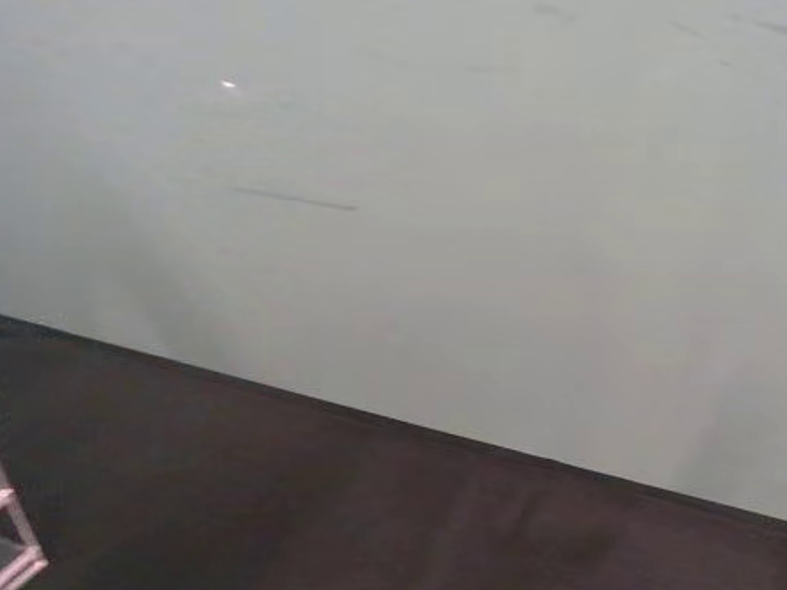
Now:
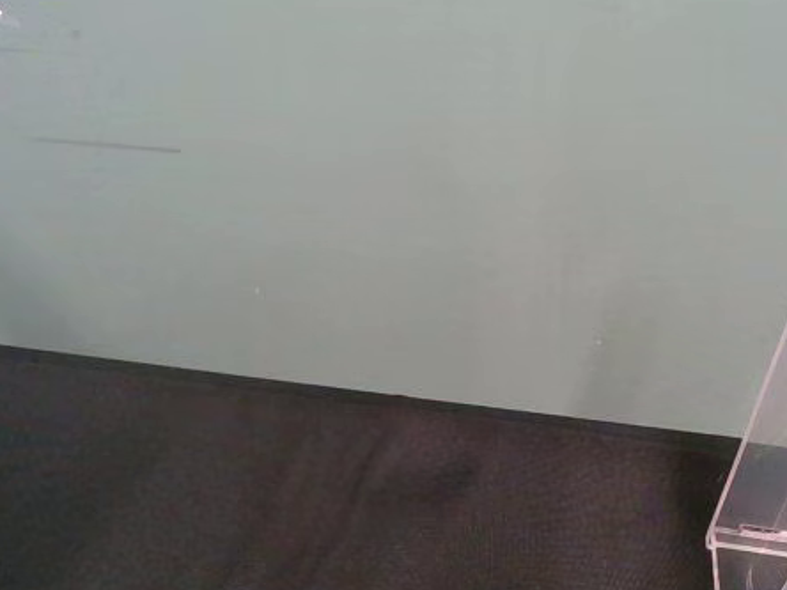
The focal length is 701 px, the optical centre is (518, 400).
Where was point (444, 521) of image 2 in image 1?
[586, 580]
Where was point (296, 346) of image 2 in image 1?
[422, 394]
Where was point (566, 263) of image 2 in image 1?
[692, 347]
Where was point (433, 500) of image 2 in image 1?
[577, 559]
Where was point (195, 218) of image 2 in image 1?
[354, 269]
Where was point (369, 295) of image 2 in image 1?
[499, 355]
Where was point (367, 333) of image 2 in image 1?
[490, 391]
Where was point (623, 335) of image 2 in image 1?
[738, 423]
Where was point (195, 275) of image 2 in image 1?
[344, 319]
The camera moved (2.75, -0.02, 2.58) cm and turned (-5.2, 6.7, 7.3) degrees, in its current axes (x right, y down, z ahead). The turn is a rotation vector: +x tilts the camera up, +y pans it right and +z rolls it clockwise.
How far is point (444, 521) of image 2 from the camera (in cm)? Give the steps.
Match in image 1: (586, 580)
Lens distortion: small
Without the rotation = (586, 580) rotated by (5.2, -6.7, -7.3) degrees = (521, 508)
Shift in x = 521 - 444 = 77 px
Pixels from centre = 521 - 518 = 3 px
Depth = (focal length * move right - pixels from centre * move ahead) / shift = (701 * 2.75 - 3 * 2.58) / 77 = (1927.75 - 7.74) / 77 = 1920.01 / 77 = 24.9 cm
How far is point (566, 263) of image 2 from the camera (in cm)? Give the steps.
Match in image 1: (692, 347)
Lens distortion: small
Without the rotation = (692, 347) rotated by (5.2, -6.7, -7.3) degrees = (597, 268)
Shift in x = 597 - 566 = 31 px
Pixels from centre = 597 - 518 = 79 px
Depth = (focal length * move right - pixels from centre * move ahead) / shift = (701 * 2.75 - 79 * 2.58) / 31 = (1927.75 - 203.82) / 31 = 1723.93 / 31 = 55.6 cm
